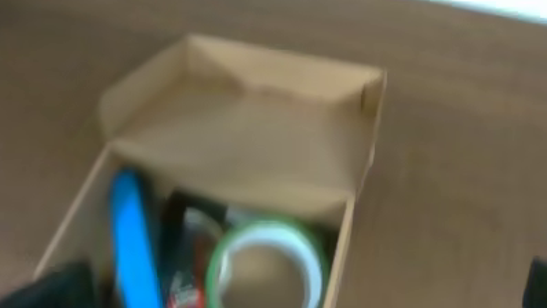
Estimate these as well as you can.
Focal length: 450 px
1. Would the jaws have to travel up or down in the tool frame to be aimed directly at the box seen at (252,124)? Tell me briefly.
Shift down.
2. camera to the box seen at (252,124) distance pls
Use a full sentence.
The z-distance from the camera to the box seen at (252,124) is 37.6 cm.
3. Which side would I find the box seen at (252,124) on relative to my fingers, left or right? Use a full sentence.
To reach the box seen at (252,124), the hand has to go left.
